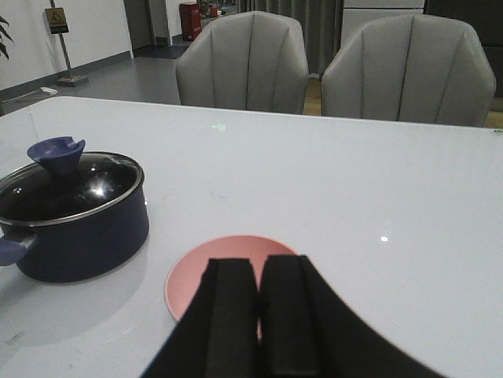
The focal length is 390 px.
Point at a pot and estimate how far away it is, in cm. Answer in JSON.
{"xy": [74, 220], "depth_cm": 39.8}
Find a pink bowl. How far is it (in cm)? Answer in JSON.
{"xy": [184, 277], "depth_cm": 37.7}
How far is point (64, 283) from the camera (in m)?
0.443
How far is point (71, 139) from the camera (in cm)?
46.8
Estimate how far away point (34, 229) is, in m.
0.395
